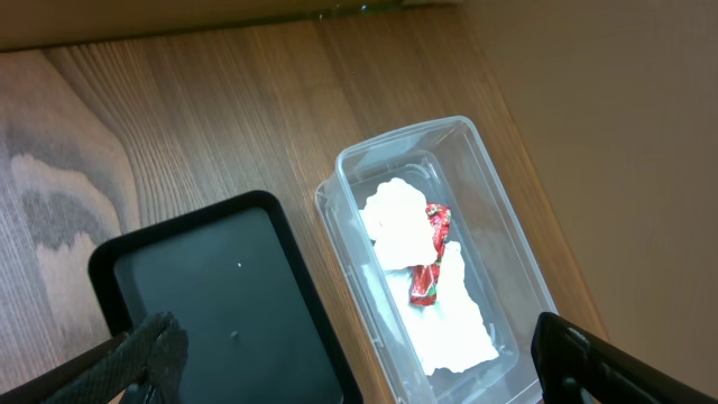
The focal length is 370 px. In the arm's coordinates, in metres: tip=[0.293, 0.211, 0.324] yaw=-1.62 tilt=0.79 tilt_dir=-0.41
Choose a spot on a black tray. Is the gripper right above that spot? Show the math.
Black tray: at (210, 267)
Spot straight below the gripper: (255, 308)
Offset right in the picture ≈ -0.051 m
Offset up in the picture ≈ 0.043 m
Picture right, in the arm's axes = (cos(yaw), sin(yaw)) = (cos(-1.62), sin(-1.62)) = (-0.049, -0.999)
Picture up, in the arm's axes = (-sin(yaw), cos(yaw)) = (0.999, -0.049)
Move = offset right × picture right + offset up × picture up = -0.051 × (-0.049, -0.999) + 0.043 × (0.999, -0.049) = (0.045, 0.049) m
Goal = tip + move = (0.293, 0.211) + (0.045, 0.049) = (0.338, 0.260) m
Distance to move = √(0.045² + 0.049²) = 0.067 m
Lined up (within 0.02 m)? 0.067 ≥ 0.02, so no
